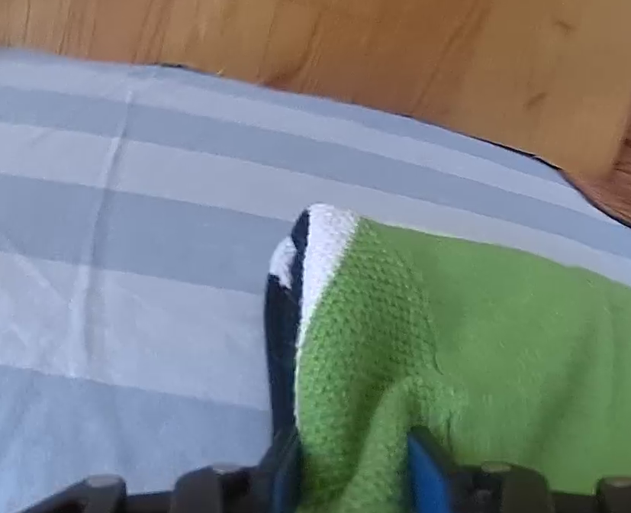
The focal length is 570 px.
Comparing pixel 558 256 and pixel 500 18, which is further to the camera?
pixel 500 18

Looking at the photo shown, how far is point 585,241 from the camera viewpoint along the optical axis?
393mm

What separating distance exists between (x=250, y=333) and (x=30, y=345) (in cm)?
8.5

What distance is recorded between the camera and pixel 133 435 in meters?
0.168

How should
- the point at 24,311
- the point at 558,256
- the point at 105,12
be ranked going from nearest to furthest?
the point at 24,311
the point at 558,256
the point at 105,12

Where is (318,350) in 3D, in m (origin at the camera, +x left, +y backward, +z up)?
(-0.001, -0.141, -0.023)

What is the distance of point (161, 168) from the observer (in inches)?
11.77

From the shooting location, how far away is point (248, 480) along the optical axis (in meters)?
0.102

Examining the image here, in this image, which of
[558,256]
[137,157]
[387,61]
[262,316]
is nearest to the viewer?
[262,316]

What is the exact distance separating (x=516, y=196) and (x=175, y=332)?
0.982 ft

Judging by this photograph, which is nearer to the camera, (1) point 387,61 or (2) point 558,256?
(2) point 558,256

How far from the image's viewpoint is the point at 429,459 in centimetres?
11.6

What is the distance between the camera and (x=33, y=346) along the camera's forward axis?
0.183m

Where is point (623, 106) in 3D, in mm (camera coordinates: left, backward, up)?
(-296, -486, 154)

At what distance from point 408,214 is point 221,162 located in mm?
114

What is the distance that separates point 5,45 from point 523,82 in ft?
1.507

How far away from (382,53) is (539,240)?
0.214m

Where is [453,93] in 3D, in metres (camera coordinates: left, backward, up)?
(-0.122, -0.489, 0.148)

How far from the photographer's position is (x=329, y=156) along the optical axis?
1.203ft

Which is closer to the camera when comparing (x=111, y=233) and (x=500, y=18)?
(x=111, y=233)

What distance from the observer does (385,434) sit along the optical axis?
136mm

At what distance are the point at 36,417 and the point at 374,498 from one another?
0.362 ft

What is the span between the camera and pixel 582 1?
17.26 inches
